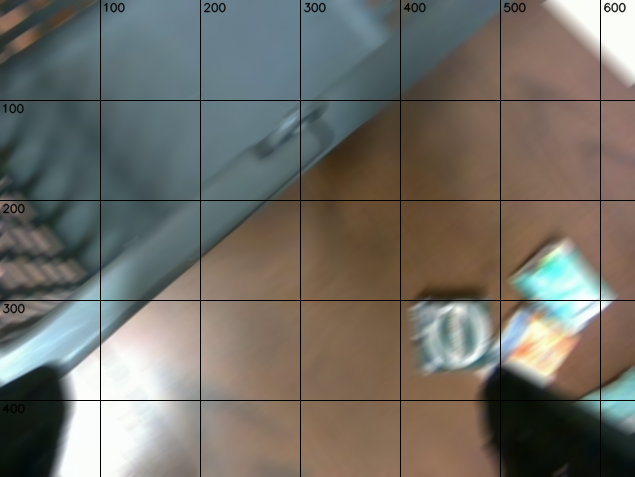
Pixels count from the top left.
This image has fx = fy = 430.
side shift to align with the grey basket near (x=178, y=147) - 3.2 inches to the left.
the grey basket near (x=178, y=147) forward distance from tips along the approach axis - 11.8 inches.
